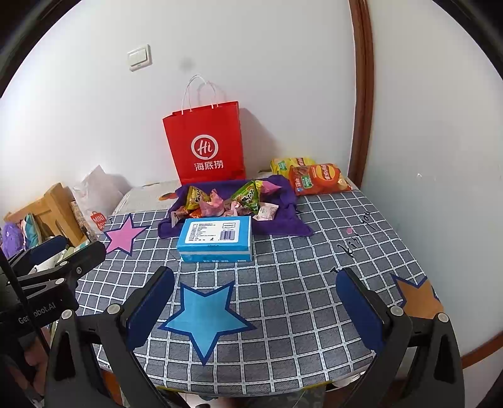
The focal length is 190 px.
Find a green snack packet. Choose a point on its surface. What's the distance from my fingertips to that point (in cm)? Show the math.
Where the fingertips would meet: pixel (257, 266), depth ≈ 12.9 cm
Green snack packet: pixel (247, 196), depth ≈ 48.1 cm
Ahead = object depth − fingertip depth = 48.1 − 12.9 = 35.2 cm
Right of the fingertips ≈ -2.1 cm
Down from the fingertips ≈ -8.0 cm
Distance = √(ahead² + right² + down²) = √(35.2² + (-2.1)² + (-8.0)²) = 36.2 cm
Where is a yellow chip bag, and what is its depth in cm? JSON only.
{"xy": [280, 166], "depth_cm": 63.4}
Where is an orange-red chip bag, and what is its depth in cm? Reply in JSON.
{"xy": [315, 179], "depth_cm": 56.6}
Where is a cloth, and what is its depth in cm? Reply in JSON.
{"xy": [287, 222], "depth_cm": 44.1}
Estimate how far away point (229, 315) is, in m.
0.304
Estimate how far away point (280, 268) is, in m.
0.382
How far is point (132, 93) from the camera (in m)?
0.487
